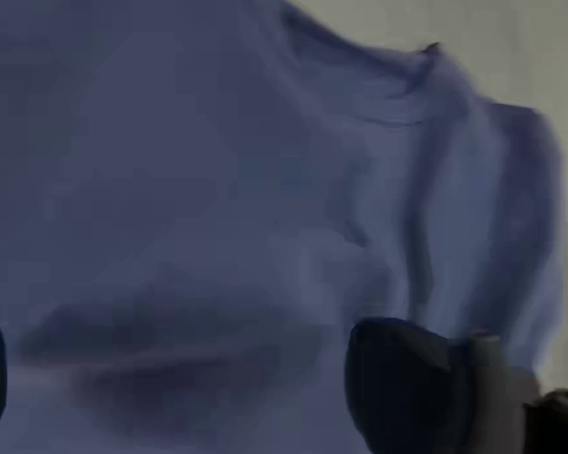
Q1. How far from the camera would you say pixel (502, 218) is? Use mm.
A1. 238

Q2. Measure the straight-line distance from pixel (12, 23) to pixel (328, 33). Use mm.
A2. 171

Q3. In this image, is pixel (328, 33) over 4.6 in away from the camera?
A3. yes

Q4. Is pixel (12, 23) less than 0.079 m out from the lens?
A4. no

